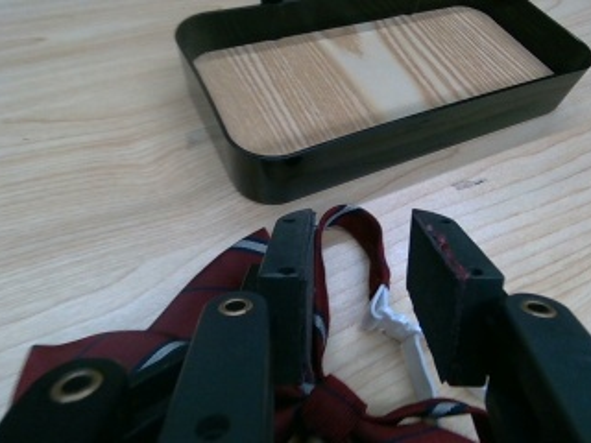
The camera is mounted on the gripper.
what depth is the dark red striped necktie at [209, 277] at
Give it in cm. 13.2 cm
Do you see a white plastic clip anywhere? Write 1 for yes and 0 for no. 1
